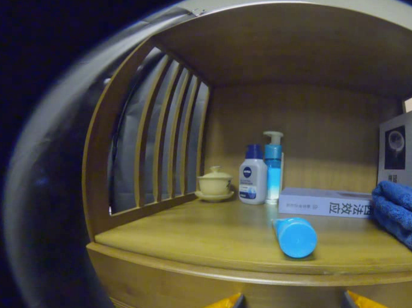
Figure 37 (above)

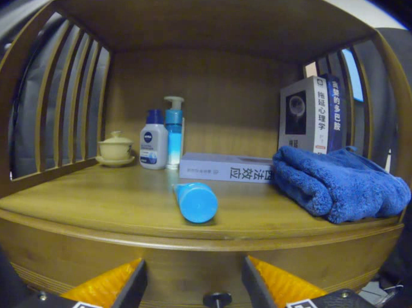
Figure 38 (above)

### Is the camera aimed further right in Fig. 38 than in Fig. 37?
yes

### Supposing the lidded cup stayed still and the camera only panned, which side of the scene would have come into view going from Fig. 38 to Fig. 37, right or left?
left

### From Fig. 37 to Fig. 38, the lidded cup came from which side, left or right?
right

